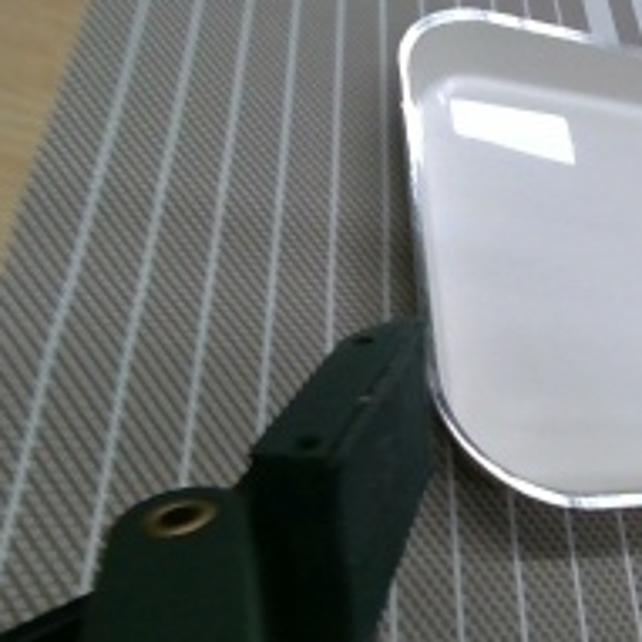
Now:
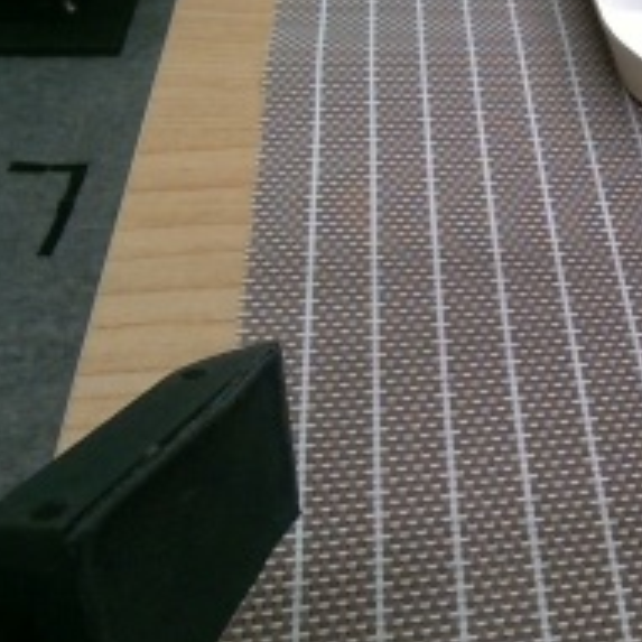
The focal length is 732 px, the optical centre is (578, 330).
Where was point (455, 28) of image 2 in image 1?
[251, 320]
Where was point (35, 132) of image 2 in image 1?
out of view
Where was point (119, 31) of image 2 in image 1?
out of view
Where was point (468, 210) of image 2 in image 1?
hidden
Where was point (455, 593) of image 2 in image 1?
out of view
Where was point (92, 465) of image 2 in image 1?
on the gripper
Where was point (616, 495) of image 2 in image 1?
out of view
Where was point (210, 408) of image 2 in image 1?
on the gripper
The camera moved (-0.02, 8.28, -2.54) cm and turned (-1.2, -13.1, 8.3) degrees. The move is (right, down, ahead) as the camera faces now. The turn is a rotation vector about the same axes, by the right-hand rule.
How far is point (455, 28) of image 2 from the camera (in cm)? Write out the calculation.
In image 1: (251, 320)
Lens distortion: small
With the camera's turn undone = (251, 320) rotated by (1.2, 13.1, -8.3) degrees = (436, 338)
Shift in y = 338 − 28 = 310 px
Pixels from centre = 338 − 330 = 8 px
Depth = (focal length × move down − pixels from centre × move ahead) ÷ shift = (732 × 8.28 − 8 × (-2.54)) ÷ 310 = (6060.96 − (-20.32)) ÷ 310 = 6081.28 ÷ 310 = 19.6 cm
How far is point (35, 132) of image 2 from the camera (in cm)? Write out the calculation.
In image 1: out of view, so can't triangulate
Depth by eye ≈ 99.8 cm
